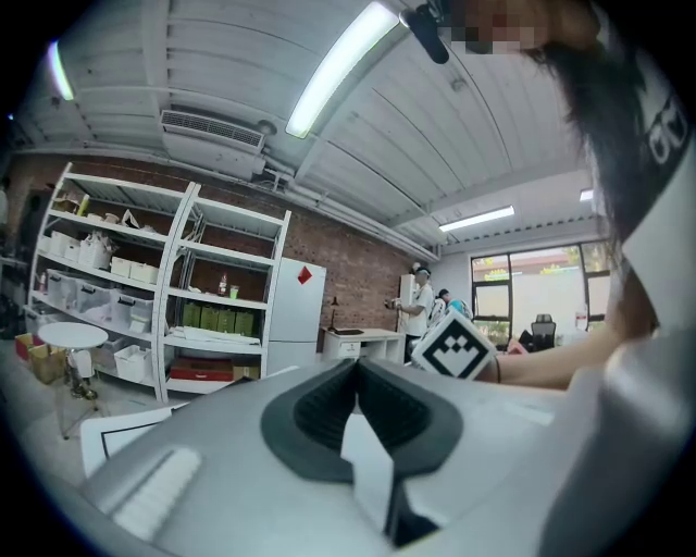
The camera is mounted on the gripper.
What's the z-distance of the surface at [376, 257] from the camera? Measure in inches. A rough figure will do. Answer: roughly 127 inches
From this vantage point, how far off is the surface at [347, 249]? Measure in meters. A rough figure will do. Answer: roughly 2.83 meters
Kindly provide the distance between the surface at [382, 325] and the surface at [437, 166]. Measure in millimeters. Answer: roughly 2856 millimeters
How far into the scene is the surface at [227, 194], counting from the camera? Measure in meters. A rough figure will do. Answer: roughly 1.75 meters
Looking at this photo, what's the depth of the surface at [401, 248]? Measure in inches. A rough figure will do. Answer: roughly 141 inches
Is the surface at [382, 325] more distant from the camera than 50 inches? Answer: yes
